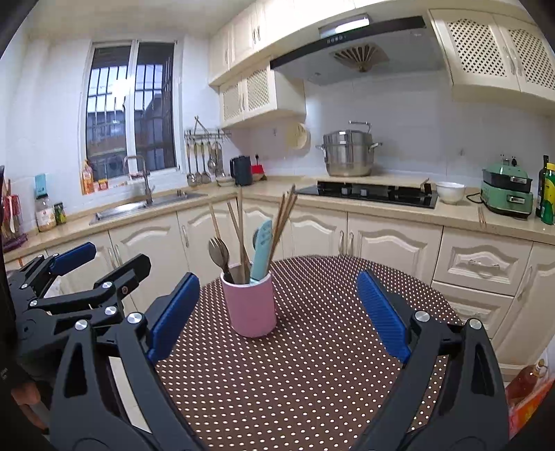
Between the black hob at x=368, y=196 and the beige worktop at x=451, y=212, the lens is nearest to the beige worktop.
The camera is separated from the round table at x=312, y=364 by twenty-five centimetres.
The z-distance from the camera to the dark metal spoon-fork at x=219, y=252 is thirty-four centimetres.
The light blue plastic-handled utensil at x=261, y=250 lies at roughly thirty-three centimetres from the camera.
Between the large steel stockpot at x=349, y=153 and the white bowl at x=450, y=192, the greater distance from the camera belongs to the large steel stockpot.
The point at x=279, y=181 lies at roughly one hundred sixty-eight centimetres from the camera.
